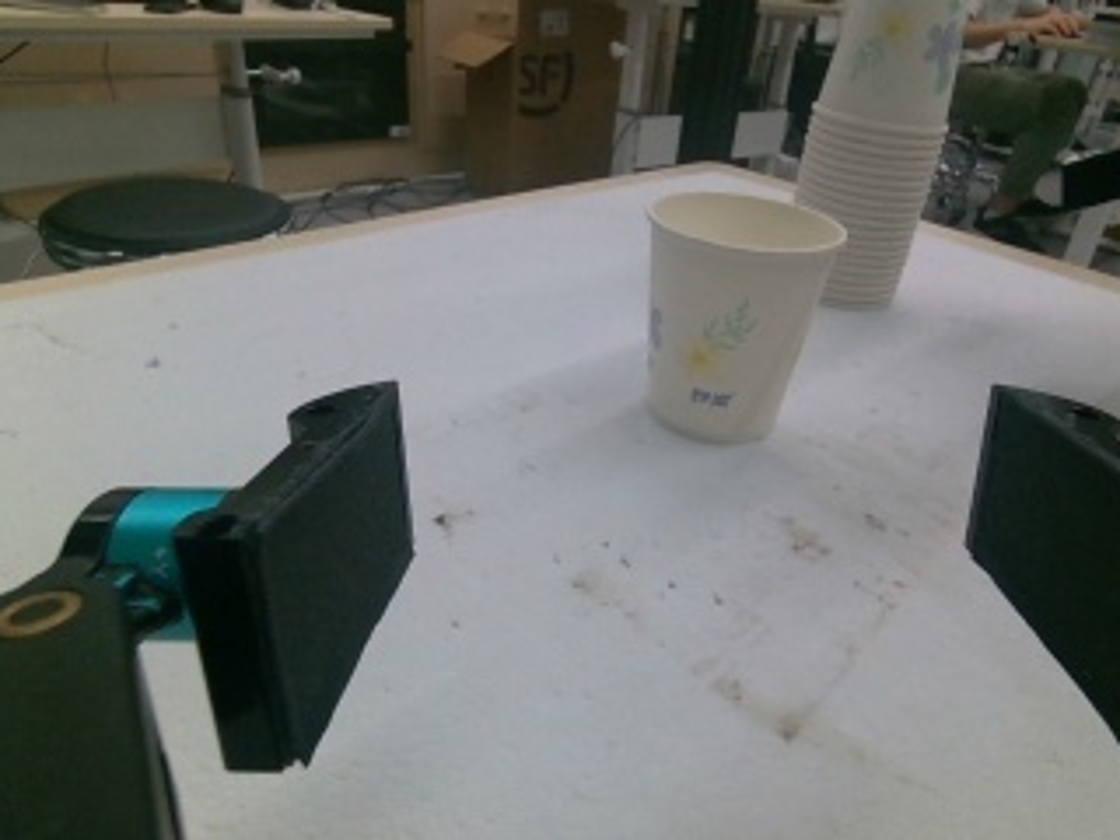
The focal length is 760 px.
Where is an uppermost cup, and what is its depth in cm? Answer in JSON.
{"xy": [894, 64], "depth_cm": 37.3}
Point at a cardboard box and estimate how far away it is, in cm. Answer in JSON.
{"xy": [533, 54], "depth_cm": 240.3}
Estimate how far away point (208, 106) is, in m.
1.767
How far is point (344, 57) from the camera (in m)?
2.472
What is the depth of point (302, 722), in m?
0.073
